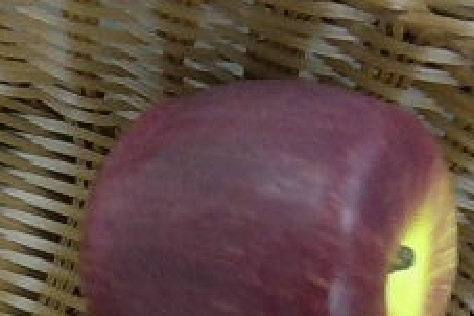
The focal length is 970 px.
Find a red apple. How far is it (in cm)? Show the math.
Position in the image: (268, 241)
Edge pixels: (91, 198), (445, 305)
Apparent span = √((445 − 91)² + (305 − 198)²) = 370 px
Physical span ≈ 7.8 cm
Distance from the camera = focal length × physical span ÷ apparent span = 970 × 7.8 ÷ 370 = 20.4 cm
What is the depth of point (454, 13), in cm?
21.3
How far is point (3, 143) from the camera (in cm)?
26.4
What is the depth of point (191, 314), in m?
0.198
